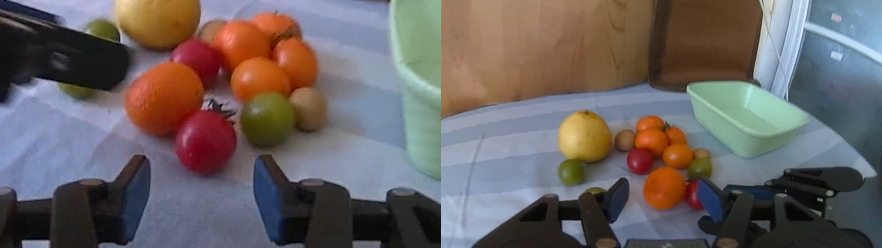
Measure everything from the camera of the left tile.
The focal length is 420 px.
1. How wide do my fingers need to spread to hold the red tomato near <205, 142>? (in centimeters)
Around 2.7 cm, I'd say.
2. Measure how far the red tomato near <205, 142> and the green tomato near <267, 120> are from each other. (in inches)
Roughly 1.4 in.
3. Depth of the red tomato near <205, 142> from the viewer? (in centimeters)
Depth: 18.1 cm.
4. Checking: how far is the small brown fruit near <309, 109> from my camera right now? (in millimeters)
211 mm or so.
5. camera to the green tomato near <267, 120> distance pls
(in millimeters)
Roughly 198 mm.
